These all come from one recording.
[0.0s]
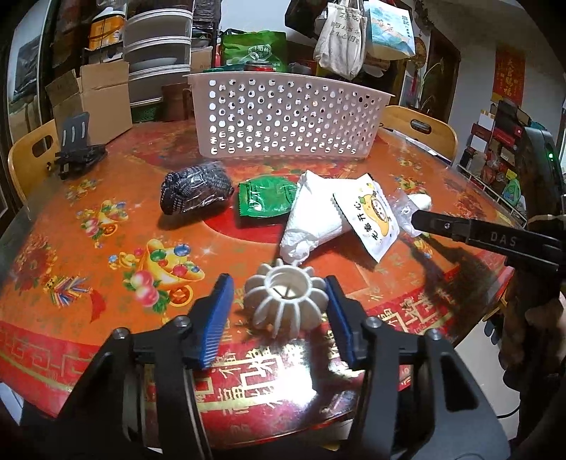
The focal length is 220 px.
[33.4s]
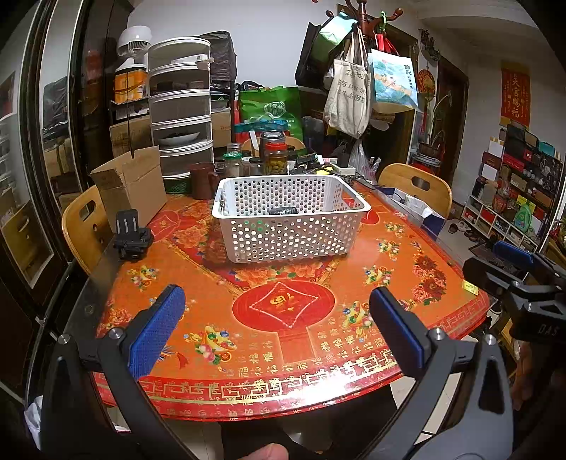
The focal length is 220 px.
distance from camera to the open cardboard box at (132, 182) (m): 0.472
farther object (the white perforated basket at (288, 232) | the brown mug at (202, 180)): brown mug
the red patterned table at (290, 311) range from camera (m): 0.349
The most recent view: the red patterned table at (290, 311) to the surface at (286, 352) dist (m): 0.080
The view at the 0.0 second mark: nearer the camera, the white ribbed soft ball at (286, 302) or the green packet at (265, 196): white ribbed soft ball
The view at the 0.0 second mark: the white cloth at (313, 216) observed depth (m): 0.149
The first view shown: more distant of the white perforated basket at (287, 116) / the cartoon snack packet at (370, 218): white perforated basket
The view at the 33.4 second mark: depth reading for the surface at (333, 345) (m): 0.290
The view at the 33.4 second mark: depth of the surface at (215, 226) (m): 0.572
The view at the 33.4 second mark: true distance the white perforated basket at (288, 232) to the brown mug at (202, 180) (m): 0.421
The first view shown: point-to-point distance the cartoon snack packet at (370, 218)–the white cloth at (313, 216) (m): 0.053
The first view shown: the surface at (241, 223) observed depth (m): 0.189
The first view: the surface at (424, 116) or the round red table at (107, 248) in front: round red table at (107, 248)
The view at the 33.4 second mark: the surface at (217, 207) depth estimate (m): 0.397
